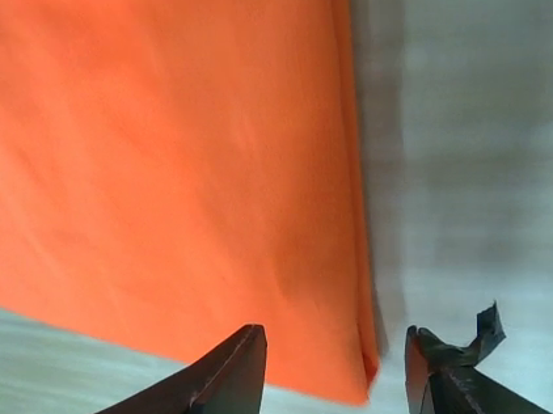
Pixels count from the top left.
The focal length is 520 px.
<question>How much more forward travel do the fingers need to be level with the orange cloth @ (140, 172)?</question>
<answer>2.4 inches.</answer>
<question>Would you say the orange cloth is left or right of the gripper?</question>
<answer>Left.</answer>
